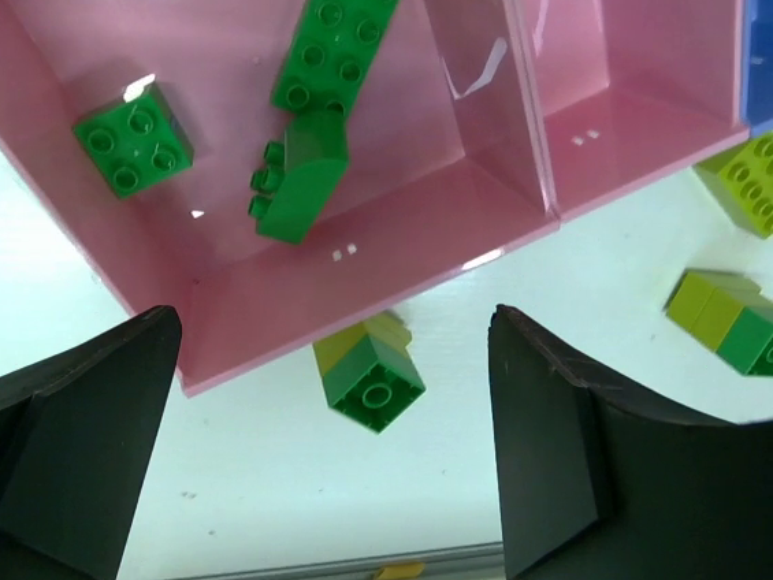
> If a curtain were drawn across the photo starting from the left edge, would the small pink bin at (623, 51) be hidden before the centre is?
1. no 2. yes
1.
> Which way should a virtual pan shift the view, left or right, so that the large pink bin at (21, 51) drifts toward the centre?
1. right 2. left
2.
